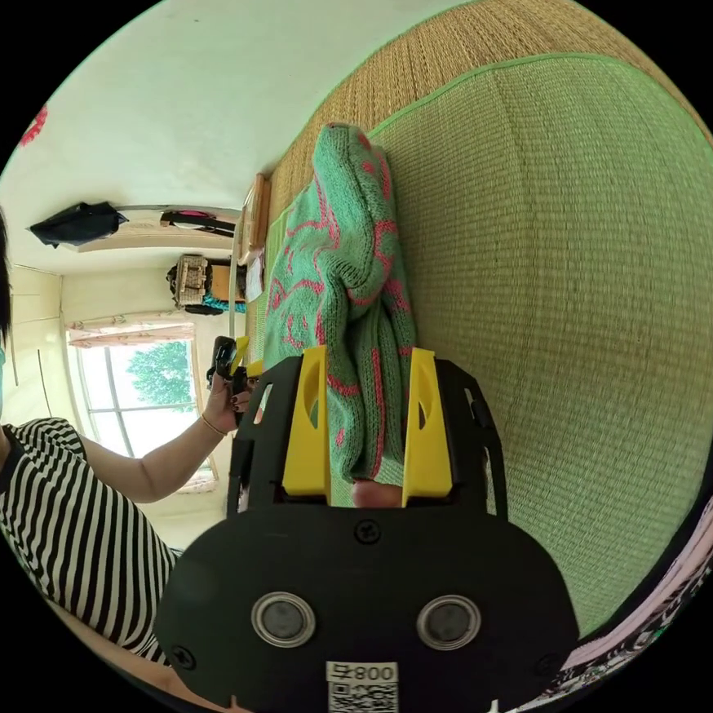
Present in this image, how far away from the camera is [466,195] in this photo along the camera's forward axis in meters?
0.184

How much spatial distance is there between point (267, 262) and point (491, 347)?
36.23 inches

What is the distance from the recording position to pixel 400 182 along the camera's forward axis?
257 millimetres

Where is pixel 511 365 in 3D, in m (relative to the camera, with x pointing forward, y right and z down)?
(0.167, 0.131, 0.007)

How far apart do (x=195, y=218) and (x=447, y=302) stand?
168.9 cm

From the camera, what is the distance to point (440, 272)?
0.226 meters

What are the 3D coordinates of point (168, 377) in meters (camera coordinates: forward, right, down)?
(3.071, -3.128, 0.344)

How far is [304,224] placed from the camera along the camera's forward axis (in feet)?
1.225

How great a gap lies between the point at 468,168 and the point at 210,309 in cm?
348.9

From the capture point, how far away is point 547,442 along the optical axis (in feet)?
0.452

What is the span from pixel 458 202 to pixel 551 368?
186 mm

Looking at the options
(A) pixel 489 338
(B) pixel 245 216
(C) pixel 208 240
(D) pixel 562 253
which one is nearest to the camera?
(D) pixel 562 253

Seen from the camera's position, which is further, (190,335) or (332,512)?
(190,335)

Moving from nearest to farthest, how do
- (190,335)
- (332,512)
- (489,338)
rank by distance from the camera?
(332,512) < (489,338) < (190,335)

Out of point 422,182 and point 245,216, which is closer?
point 422,182

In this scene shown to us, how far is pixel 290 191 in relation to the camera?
24.45 inches

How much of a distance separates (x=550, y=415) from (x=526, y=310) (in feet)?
0.289

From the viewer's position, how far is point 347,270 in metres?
0.205

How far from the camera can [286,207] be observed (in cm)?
64.5

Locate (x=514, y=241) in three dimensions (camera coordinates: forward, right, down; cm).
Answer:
(15.2, 13.4, -9.8)

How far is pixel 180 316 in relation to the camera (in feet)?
9.320

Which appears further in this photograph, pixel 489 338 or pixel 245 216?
pixel 245 216

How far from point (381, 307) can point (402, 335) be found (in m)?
0.038
